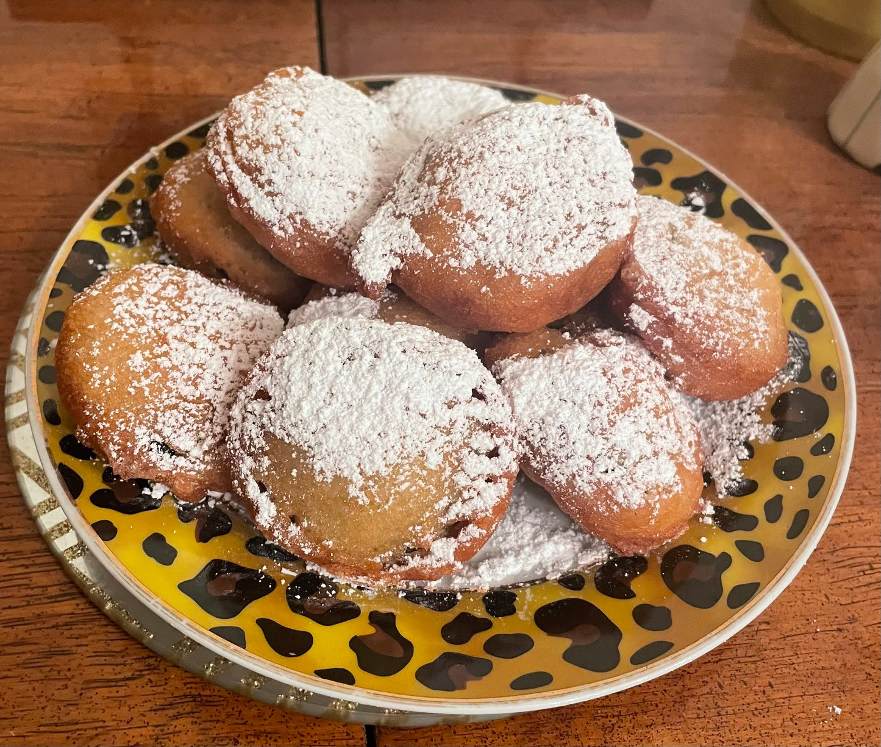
Give your best guess for how wide the round ceramic plate located at [414, 626] is.
[A] 0.115 m [B] 0.207 m
[B] 0.207 m
I need the length of the stack of fried dough balls.
[A] 0.193 m [B] 0.090 m [C] 0.042 m [D] 0.410 m
[A] 0.193 m
